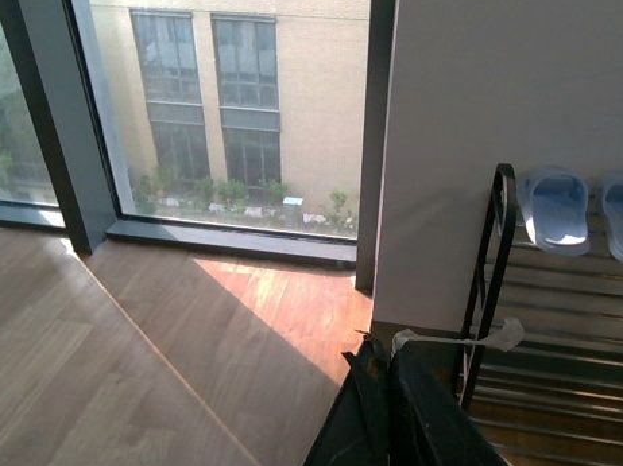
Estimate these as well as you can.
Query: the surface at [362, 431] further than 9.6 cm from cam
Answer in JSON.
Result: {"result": false}
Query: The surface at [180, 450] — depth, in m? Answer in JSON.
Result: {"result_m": 1.034}
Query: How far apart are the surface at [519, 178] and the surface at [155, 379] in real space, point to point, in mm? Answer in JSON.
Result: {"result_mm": 862}
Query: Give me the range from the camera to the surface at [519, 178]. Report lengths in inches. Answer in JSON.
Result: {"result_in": 34.4}
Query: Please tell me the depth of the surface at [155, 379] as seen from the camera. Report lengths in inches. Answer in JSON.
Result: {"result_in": 47.0}
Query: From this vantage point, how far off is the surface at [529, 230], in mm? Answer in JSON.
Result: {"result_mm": 791}
